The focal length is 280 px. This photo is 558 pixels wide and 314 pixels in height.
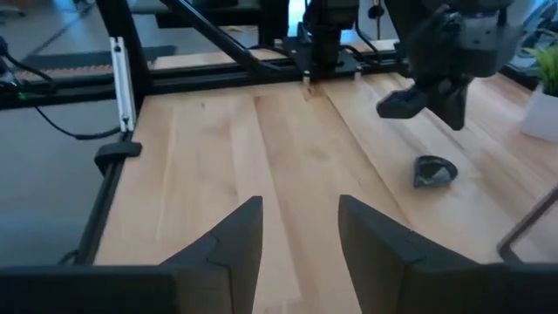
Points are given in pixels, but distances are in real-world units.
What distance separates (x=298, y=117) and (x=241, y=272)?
1.359 feet

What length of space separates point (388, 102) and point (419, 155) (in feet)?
0.363

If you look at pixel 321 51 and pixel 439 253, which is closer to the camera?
pixel 439 253

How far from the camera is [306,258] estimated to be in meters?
0.279

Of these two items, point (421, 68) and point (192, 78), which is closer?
point (421, 68)

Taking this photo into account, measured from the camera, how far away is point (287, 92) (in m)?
0.530

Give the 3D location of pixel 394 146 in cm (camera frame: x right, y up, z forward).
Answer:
(17.0, 1.7, 40.8)

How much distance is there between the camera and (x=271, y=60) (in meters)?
0.589

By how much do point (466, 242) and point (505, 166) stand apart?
16.0 cm

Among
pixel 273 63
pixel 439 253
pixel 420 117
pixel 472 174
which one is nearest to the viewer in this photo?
pixel 439 253

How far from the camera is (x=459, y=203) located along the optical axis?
1.084 ft

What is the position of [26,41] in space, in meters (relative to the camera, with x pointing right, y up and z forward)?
(-2.659, 1.248, 2.994)

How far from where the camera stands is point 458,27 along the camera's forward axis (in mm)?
294

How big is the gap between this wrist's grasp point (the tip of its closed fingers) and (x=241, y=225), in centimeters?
3.8

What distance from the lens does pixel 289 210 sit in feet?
1.061

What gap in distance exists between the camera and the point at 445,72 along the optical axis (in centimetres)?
32.3

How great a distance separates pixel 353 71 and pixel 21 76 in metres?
0.613

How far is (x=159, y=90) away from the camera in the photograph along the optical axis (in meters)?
0.520

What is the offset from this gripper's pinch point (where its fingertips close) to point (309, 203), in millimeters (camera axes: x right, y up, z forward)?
(28, -34, 222)

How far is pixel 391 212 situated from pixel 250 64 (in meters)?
0.362

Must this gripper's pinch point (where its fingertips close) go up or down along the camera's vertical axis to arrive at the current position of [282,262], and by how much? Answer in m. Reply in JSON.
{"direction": "down", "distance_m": 0.082}

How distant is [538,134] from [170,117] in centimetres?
57.0

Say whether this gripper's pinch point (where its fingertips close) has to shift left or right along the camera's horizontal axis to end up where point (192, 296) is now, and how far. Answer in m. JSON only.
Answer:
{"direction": "left", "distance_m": 0.021}

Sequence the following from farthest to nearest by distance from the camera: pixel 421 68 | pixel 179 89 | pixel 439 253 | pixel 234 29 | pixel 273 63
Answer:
pixel 234 29 → pixel 273 63 → pixel 179 89 → pixel 421 68 → pixel 439 253

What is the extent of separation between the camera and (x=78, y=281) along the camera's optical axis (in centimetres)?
3.5

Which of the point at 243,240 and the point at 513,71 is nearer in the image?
the point at 243,240

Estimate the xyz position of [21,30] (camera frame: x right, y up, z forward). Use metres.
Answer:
(-2.936, 1.480, 3.241)
